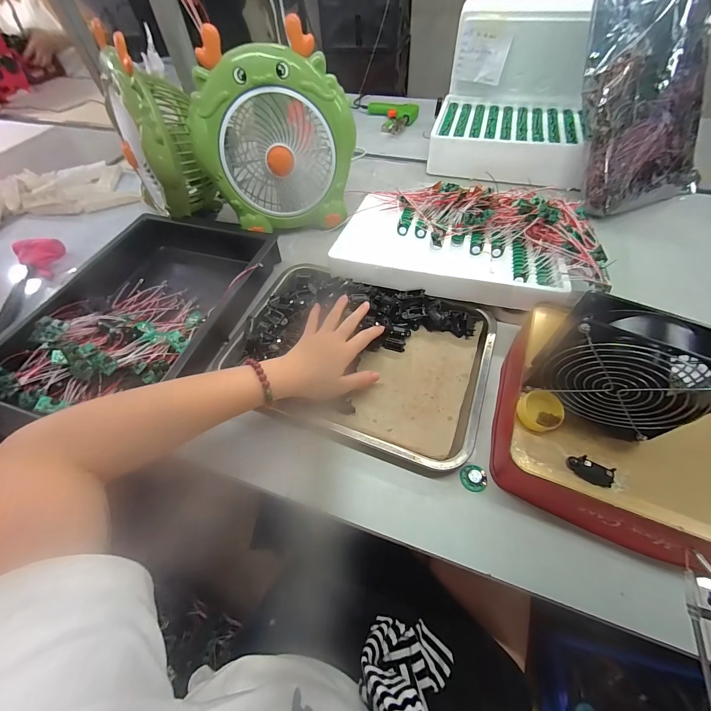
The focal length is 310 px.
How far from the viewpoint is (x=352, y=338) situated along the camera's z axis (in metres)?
0.408

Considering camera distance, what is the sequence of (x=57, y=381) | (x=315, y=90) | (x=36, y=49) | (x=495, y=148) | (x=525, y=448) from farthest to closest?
1. (x=36, y=49)
2. (x=495, y=148)
3. (x=315, y=90)
4. (x=57, y=381)
5. (x=525, y=448)

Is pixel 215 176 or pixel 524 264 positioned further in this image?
pixel 215 176

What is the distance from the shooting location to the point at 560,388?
0.310 m

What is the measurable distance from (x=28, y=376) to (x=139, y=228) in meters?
0.309

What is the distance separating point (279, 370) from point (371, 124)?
87.1cm

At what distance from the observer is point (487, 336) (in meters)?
0.444

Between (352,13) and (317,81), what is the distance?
179.8cm

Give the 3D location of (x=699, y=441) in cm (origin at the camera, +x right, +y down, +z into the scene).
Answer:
(40.1, 10.1, 36.6)

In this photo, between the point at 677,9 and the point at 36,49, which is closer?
the point at 677,9

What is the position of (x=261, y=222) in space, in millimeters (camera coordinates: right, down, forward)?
(-174, -247, 583)

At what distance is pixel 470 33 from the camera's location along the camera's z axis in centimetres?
66.7

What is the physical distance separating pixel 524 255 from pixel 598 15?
42.9cm

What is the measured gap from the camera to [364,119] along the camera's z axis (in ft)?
2.942

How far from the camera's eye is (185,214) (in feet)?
1.906

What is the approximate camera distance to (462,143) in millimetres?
666

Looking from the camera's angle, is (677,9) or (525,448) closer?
(525,448)

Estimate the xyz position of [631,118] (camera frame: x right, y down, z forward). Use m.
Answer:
(0.455, -0.391, 0.517)

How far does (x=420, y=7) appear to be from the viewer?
6.205ft

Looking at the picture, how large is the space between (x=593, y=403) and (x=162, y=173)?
671 mm

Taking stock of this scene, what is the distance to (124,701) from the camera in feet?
0.508

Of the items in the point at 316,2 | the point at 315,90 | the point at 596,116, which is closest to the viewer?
the point at 315,90

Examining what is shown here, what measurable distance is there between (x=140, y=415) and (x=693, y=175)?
1.019 metres
